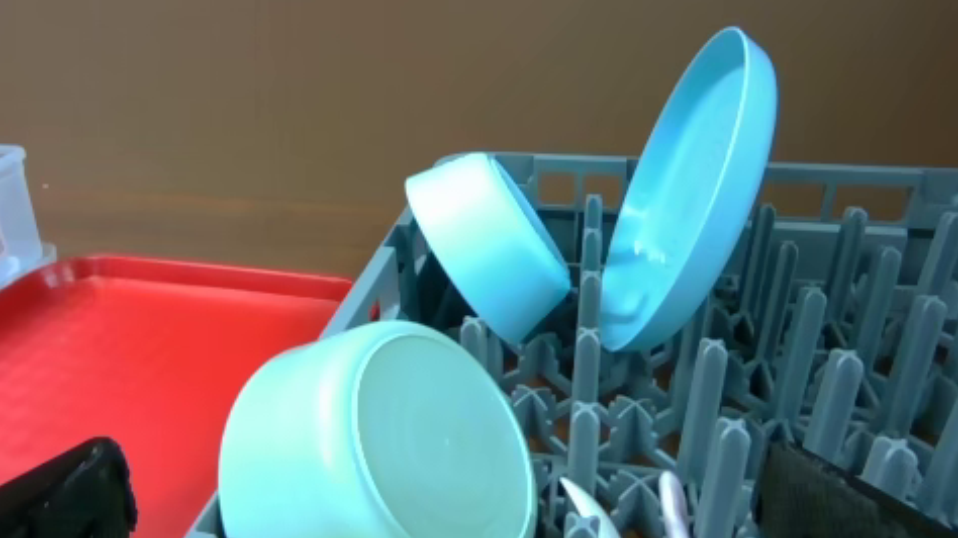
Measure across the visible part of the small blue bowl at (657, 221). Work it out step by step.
True size ≈ 15.5 cm
Opposite edges: (625, 349), (755, 44)
Size in pixels = √((755 − 625)² + (349 − 44)²) = 332 px
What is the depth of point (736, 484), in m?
0.242
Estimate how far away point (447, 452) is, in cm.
21.7
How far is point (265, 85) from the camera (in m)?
0.639
